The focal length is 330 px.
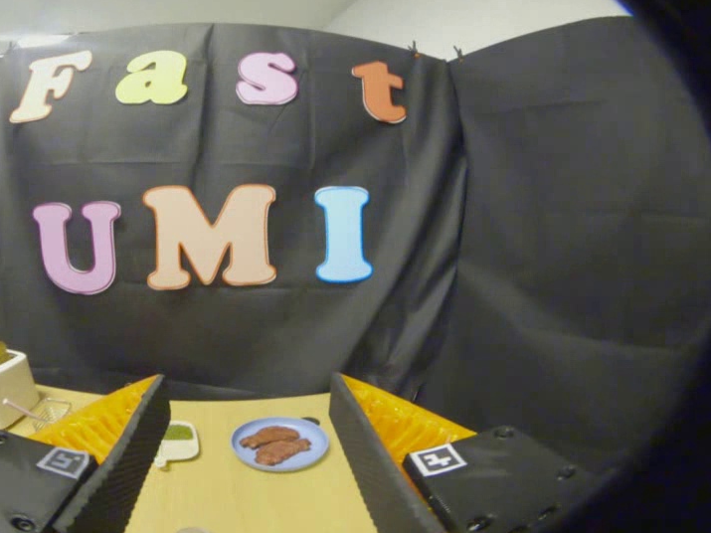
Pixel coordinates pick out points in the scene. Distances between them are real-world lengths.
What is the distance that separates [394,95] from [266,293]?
790mm

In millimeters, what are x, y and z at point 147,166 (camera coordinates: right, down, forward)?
(-527, -305, 688)

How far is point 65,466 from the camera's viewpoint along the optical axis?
4.1 cm

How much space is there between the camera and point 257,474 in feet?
1.443

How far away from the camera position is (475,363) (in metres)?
0.867

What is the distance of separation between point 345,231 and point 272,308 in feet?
0.987

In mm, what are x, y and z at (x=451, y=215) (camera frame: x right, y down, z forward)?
(290, -164, 924)

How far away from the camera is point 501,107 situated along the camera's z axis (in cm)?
78.5

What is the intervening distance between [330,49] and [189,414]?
1.242 m

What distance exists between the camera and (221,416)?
23.69 inches

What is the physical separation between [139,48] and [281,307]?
1034 mm

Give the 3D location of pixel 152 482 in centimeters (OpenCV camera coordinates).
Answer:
(-29.0, 42.7, 34.6)

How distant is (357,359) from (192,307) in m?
0.481

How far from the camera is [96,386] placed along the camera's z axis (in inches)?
26.58

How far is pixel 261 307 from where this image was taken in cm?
81.2

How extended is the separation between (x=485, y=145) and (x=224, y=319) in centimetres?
92.6

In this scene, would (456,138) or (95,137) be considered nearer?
(95,137)

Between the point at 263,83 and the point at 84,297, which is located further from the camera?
the point at 263,83

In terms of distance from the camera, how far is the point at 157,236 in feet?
2.340

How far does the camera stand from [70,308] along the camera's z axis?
64.1 centimetres
